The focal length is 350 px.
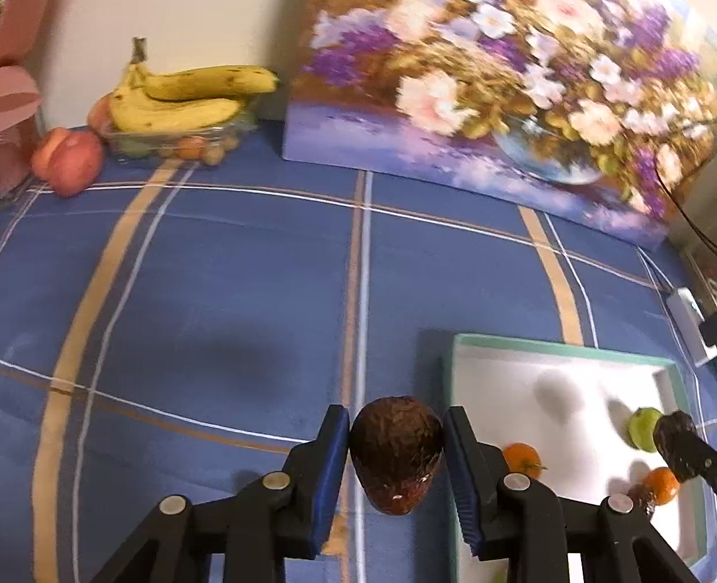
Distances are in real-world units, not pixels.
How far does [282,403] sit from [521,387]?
0.608 ft

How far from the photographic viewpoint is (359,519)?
183 mm

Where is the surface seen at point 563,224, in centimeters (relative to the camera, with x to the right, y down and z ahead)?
(26.9, -9.5, 40.4)

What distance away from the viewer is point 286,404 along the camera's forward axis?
221 mm

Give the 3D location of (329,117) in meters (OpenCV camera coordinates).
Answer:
(-0.034, -0.186, 0.343)

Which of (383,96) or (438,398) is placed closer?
(438,398)

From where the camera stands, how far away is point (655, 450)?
210 millimetres

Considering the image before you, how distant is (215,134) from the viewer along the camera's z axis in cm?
33.0

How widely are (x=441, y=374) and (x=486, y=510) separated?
7.63 inches

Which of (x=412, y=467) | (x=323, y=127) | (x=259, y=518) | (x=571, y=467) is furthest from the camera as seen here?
(x=323, y=127)

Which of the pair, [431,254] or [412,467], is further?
[431,254]

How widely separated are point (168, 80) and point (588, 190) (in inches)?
21.11

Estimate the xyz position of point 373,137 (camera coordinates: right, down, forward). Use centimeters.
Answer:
(1.3, -16.8, 35.7)

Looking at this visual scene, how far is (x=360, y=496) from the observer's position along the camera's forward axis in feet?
0.633

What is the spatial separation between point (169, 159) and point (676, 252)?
2.810 ft

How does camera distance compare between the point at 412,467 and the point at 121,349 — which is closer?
the point at 412,467

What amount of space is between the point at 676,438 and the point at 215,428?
0.311 metres

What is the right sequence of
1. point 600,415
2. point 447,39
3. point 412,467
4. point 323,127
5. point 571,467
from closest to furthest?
point 412,467 < point 571,467 < point 600,415 < point 447,39 < point 323,127

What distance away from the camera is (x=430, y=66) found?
11.86 inches

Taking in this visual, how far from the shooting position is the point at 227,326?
24.6 centimetres

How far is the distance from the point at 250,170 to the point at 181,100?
12.8 centimetres

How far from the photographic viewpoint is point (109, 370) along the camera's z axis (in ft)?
0.682

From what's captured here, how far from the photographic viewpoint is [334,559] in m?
0.166
